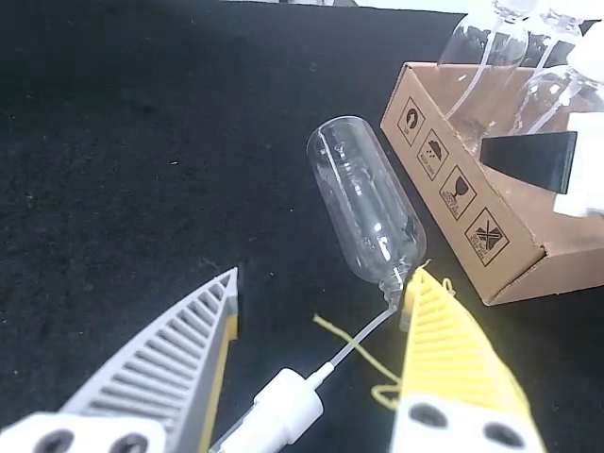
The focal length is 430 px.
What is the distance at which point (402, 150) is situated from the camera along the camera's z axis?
28.9 centimetres

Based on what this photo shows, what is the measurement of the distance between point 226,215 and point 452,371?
0.522ft

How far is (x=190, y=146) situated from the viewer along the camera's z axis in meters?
0.257

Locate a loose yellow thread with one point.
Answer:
[377, 362]

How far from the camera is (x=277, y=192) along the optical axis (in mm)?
248

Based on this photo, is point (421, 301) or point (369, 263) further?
point (369, 263)

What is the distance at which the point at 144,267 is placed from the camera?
201 mm

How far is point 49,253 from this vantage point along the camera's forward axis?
19.7 centimetres

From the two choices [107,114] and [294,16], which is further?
[294,16]

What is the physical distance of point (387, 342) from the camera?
201 millimetres

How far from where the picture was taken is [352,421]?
0.575 feet

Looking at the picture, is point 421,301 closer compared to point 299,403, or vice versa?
point 421,301

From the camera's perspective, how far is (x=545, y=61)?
27.9 cm

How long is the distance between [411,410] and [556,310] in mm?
198

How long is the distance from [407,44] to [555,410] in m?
0.316

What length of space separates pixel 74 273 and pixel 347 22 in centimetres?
33.1

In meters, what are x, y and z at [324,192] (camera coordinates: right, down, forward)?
(0.020, -0.016, 0.249)

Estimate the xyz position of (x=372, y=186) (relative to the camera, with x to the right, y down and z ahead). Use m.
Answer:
(0.043, -0.018, 0.226)
